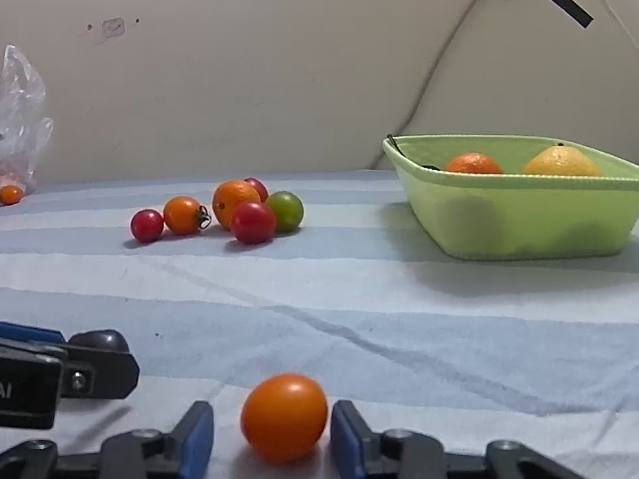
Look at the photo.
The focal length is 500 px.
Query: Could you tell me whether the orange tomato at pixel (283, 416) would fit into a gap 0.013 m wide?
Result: no
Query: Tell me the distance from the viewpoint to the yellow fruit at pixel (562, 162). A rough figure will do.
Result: about 25 cm
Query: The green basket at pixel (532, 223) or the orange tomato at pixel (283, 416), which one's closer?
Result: the orange tomato
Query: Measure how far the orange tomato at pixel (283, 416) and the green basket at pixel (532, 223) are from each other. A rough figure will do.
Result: about 19 cm
